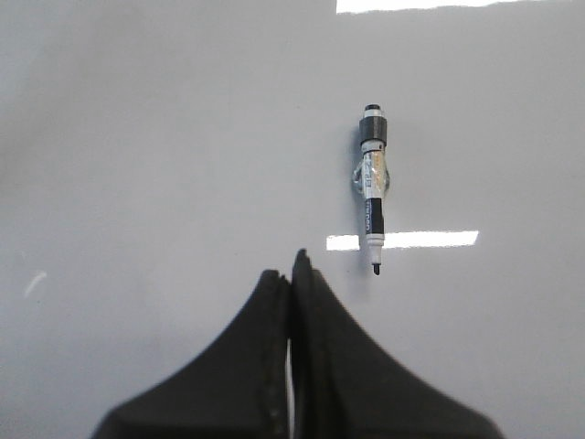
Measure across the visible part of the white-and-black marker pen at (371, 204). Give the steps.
True span ≈ 12.8 cm
Endpoints: (371, 104), (371, 263)
Apparent span = 263 − 104 = 159 px
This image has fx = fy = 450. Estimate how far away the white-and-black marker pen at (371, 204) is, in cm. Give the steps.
Distance from the camera = focal length × true span ÷ apparent span = 450 × 12.8 ÷ 159 = 36.2 cm
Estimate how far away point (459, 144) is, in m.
0.389
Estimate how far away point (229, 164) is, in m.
0.388
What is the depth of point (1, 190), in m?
0.386
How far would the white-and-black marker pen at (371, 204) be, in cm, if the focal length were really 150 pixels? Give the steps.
Distance from the camera = focal length × true span ÷ apparent span = 150 × 12.8 ÷ 159 = 12.1 cm
